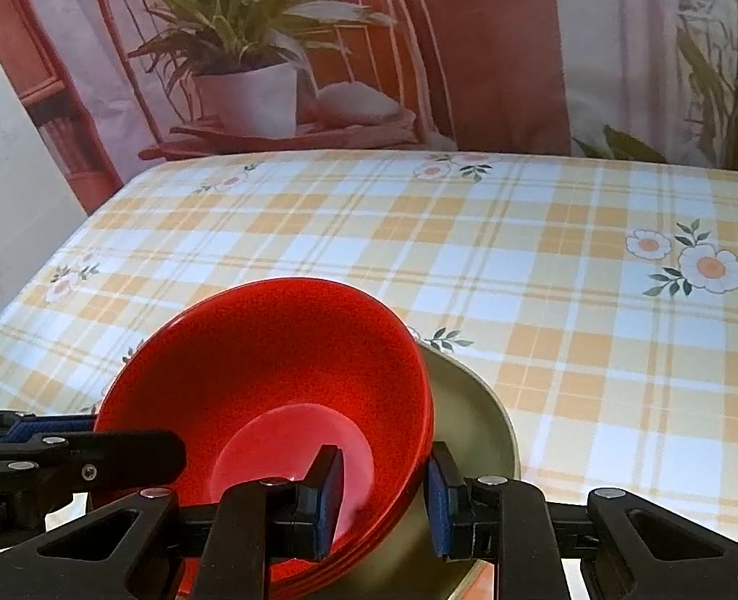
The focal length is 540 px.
(1) Camera distance of the table at 696,331? No need to be exact.
Solution: 0.25 meters.
(2) Camera distance of the spot at 595,35? No need to be exact.
Solution: 0.37 meters.
(3) Camera distance of the spot at 195,139? No need to be exact.
Solution: 0.66 meters.
